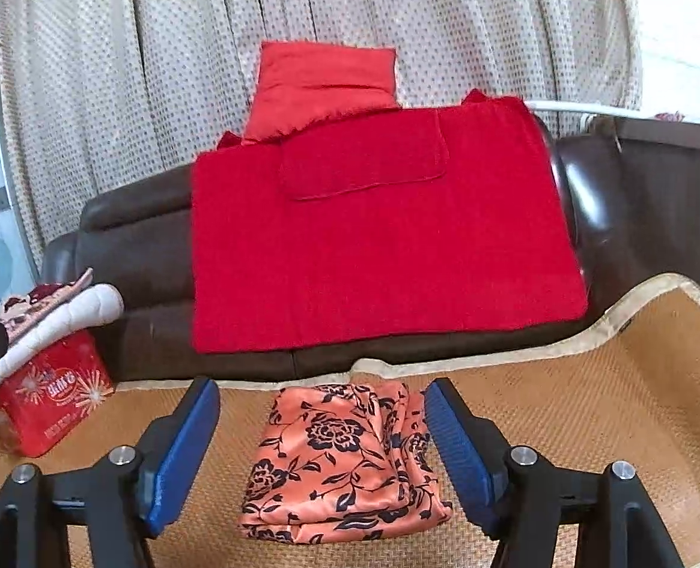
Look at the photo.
Taking depth into account, what's the distance between the woven straw mat at x=613, y=399 and the red towel at x=372, y=231 (inches)? Leave out the unit. 23.5
Does the spot at pixel x=577, y=225 fall at a range of less than 20 inches from the camera? True or false? false
Camera distance of the red package at x=54, y=399 (inches)? Leave out the unit. 23.0
